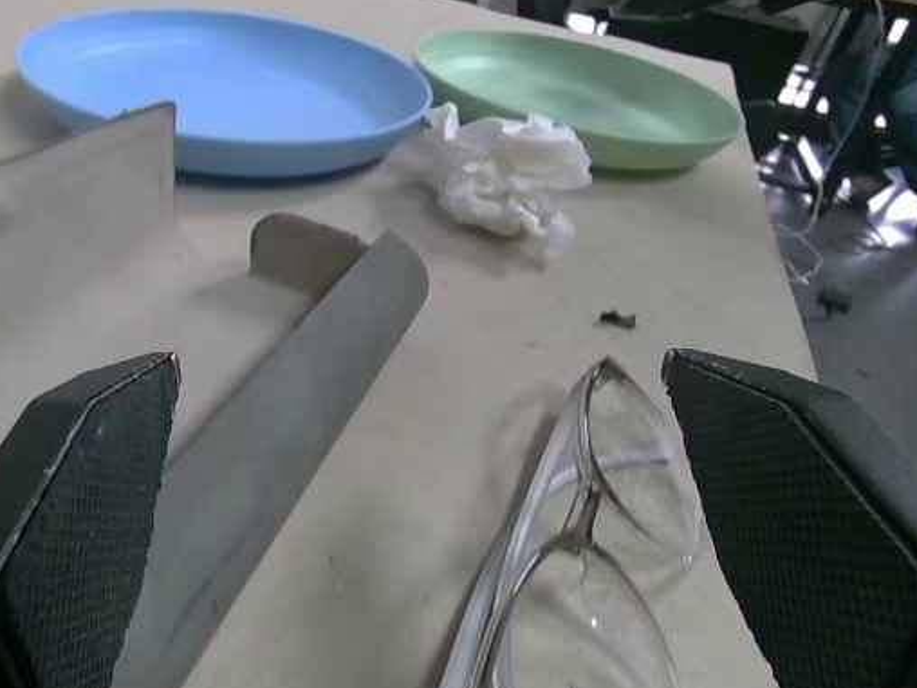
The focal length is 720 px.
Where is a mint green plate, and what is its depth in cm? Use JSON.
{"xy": [639, 116], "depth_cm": 45.2}
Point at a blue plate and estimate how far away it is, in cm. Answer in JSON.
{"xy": [314, 92], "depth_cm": 38.4}
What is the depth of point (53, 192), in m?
0.185
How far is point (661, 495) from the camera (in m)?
0.184
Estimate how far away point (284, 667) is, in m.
0.135
